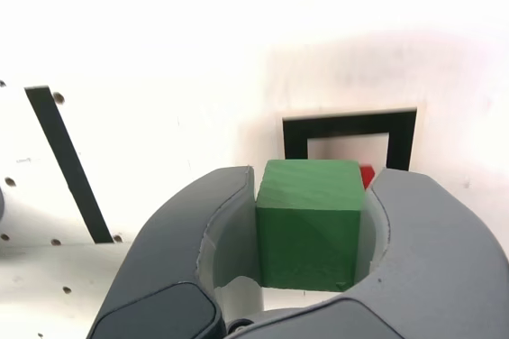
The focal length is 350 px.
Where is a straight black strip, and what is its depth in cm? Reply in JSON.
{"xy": [39, 96], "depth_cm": 26.6}
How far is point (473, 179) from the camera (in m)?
0.281
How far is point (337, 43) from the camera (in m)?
0.234
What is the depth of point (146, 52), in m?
0.244
